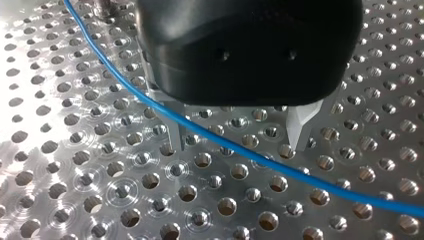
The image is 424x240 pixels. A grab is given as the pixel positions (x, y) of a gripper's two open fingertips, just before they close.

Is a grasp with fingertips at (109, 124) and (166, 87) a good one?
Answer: Yes

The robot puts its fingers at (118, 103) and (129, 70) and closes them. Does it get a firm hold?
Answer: No

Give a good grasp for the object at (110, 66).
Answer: [[103, 95], [144, 77]]

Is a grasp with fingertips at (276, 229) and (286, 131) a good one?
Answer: Yes

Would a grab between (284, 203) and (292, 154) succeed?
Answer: Yes

